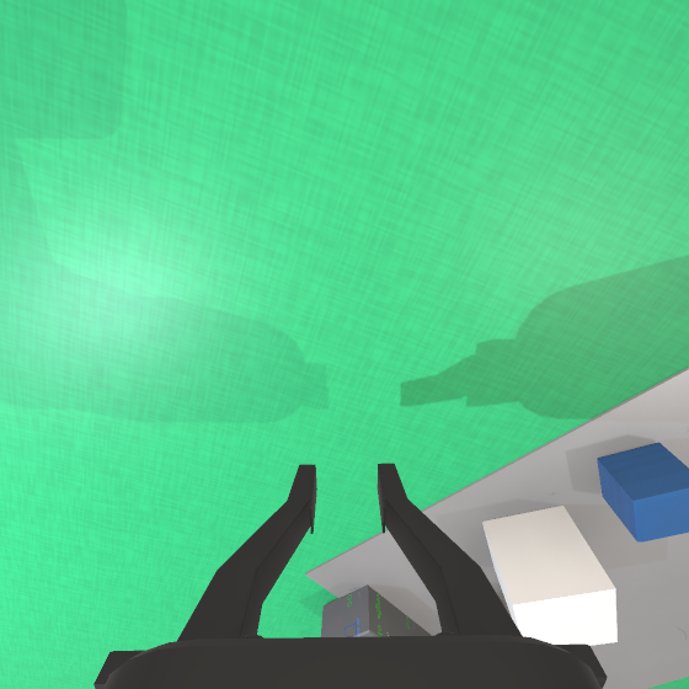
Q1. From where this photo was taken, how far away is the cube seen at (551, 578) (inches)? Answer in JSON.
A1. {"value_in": 6.1}

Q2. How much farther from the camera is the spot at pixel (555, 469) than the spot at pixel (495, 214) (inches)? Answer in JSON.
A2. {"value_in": 1.9}

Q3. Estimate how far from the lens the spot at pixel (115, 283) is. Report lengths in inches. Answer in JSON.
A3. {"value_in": 5.4}

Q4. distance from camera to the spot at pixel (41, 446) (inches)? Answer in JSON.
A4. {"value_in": 6.9}

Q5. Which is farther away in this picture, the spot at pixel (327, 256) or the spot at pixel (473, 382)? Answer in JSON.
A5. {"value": "spot at pixel (473, 382)"}

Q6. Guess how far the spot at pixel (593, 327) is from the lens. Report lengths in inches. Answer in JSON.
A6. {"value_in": 5.5}

